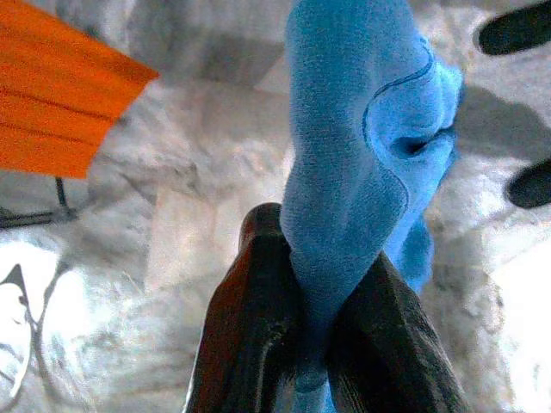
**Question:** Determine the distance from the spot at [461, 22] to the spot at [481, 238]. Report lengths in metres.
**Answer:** 0.392 metres

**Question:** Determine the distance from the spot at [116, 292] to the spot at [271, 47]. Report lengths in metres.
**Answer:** 0.823 metres

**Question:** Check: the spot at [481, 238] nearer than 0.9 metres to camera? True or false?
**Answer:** true

